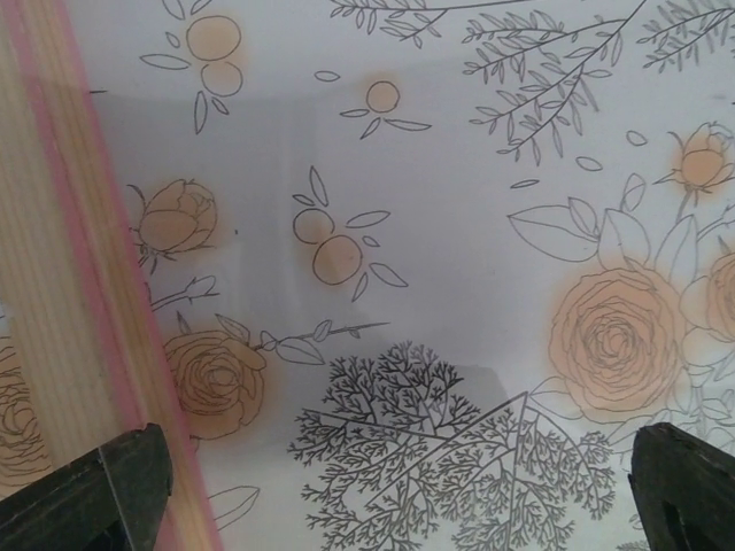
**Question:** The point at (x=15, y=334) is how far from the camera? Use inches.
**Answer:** 4.6 inches

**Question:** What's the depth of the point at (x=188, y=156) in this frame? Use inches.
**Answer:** 4.7 inches

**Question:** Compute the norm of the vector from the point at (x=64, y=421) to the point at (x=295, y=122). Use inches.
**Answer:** 3.5 inches

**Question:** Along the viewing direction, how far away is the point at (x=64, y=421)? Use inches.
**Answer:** 4.5 inches

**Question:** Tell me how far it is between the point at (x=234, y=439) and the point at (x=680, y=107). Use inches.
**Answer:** 5.7 inches

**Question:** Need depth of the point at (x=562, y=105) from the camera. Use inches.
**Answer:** 5.0 inches

